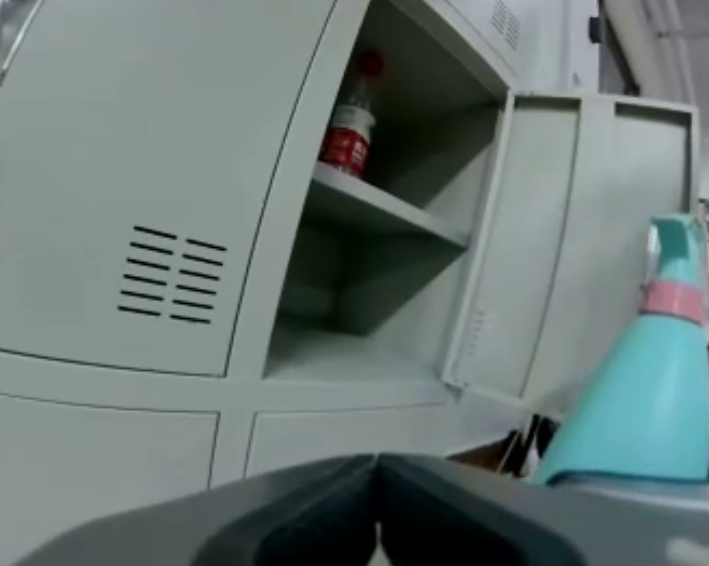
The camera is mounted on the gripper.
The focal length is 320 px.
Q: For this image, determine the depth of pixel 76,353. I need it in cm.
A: 17.8 cm
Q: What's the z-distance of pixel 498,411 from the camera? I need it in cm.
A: 133.3 cm
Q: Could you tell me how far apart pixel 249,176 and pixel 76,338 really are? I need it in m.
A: 0.163 m
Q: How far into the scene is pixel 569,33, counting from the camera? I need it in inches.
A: 51.8 in
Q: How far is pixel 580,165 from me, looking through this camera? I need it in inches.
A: 13.1 in
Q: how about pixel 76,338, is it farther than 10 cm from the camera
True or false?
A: true
